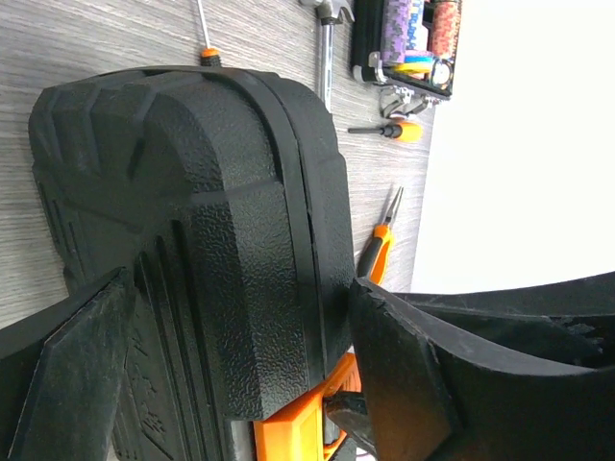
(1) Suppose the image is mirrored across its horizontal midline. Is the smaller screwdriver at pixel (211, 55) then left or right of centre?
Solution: Left.
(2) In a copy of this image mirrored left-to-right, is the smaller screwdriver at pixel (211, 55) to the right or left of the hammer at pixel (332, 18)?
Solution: Right.
